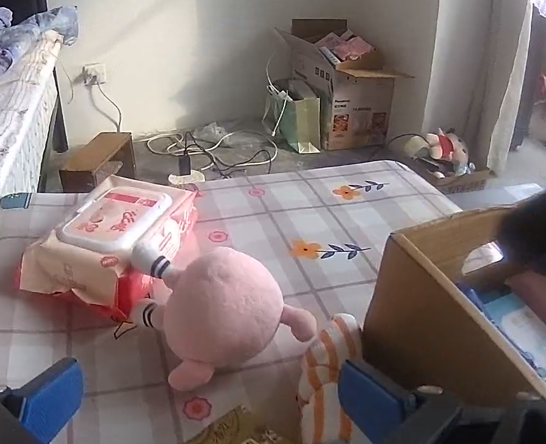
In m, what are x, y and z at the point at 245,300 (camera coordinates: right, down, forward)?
(-0.018, 0.053, 0.303)

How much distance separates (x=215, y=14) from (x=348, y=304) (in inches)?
62.07

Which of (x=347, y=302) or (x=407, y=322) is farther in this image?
(x=347, y=302)

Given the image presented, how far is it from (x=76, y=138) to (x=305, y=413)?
1.753m

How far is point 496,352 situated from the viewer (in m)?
0.216

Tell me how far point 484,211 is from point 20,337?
39.3cm

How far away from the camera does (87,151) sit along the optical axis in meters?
1.312

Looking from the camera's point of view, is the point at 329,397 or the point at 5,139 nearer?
the point at 329,397

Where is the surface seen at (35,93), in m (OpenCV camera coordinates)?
(-0.500, -0.289, 0.853)

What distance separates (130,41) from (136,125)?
357mm

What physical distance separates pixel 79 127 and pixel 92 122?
6.0cm

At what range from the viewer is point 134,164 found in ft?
4.853

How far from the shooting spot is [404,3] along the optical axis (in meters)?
1.494

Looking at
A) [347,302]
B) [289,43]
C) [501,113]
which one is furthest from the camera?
[289,43]

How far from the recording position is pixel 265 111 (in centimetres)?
181.3

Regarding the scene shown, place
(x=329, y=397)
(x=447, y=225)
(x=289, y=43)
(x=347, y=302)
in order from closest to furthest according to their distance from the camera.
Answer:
(x=329, y=397) < (x=447, y=225) < (x=347, y=302) < (x=289, y=43)

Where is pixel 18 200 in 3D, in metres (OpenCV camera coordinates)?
(-0.309, -0.031, 0.493)

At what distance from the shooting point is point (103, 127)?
175.0 cm

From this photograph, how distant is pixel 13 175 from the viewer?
22.88 inches

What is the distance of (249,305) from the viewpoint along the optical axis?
0.990 ft

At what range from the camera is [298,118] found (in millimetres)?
1663

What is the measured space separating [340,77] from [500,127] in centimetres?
63.4

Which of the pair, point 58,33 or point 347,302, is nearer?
point 347,302
